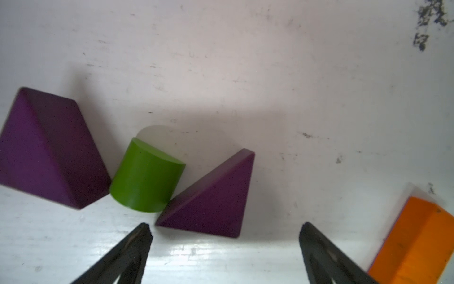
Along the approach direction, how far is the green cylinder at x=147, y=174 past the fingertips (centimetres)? Still 0.7 cm.
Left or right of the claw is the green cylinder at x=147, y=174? I'm going with left.
